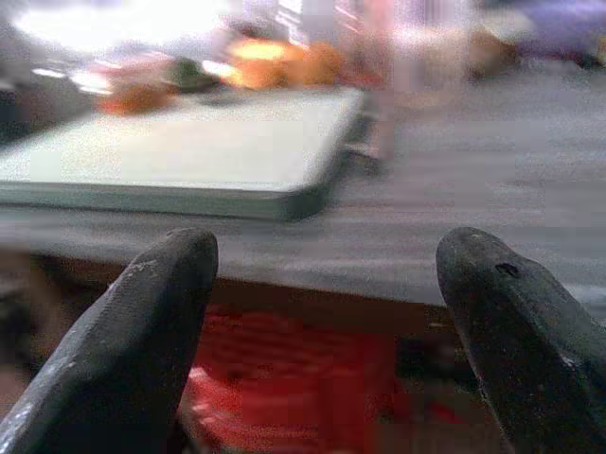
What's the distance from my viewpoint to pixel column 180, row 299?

Its depth is about 7.3 cm.

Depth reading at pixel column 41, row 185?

Roughly 31.0 cm from the viewpoint.

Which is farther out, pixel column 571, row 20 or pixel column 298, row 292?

It's pixel column 571, row 20.

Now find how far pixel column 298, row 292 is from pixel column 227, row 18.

71.8 cm or so.

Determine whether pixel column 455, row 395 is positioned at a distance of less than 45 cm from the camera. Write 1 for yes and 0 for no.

0

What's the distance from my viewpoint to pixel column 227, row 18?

Around 75.7 cm.

